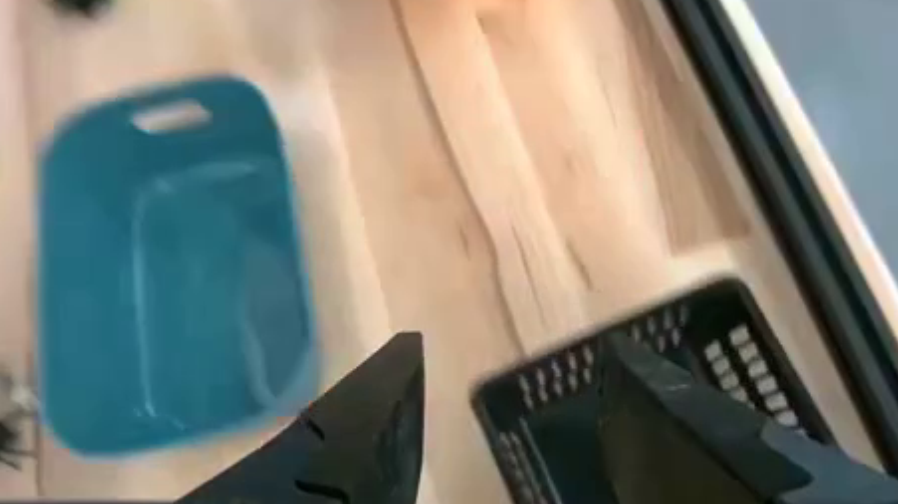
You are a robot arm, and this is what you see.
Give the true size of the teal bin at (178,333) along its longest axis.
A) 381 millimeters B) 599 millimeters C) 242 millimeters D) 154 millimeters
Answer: D
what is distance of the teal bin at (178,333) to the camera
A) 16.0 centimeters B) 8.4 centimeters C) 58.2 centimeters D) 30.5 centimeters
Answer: D
